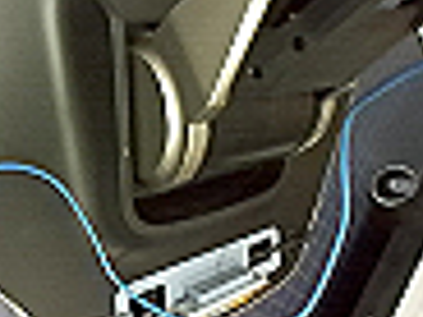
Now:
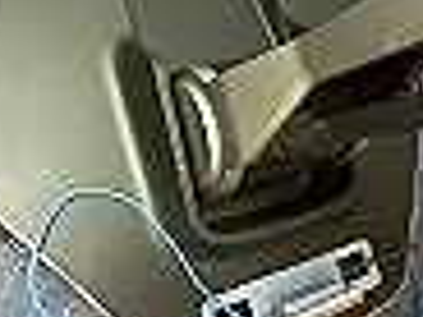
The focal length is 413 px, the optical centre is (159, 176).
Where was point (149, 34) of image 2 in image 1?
out of view
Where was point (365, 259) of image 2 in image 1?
[271, 245]
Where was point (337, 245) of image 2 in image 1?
[251, 231]
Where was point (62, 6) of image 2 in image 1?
out of view
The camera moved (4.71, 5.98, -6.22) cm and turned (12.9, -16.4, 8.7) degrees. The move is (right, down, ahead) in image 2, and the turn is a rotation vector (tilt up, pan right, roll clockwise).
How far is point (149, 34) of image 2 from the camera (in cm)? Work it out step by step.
Same point in image 1: out of view, so can't triangulate
Depth by eye ≈ 46.8 cm
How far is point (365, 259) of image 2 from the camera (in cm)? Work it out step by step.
Same point in image 1: (271, 245)
Lens distortion: small
With the camera's turn undone = (271, 245) rotated by (-12.9, 16.4, -8.7) degrees = (446, 332)
Shift in x = 446 - 365 = 81 px
Pixels from centre = 446 - 159 = 287 px
Depth = (focal length × move right - pixels from centre × move ahead) / shift = (413 × 4.71 - 287 × (-6.22)) / 81 = (1945.23 - (-1785.14)) / 81 = 3730.37 / 81 = 46.1 cm
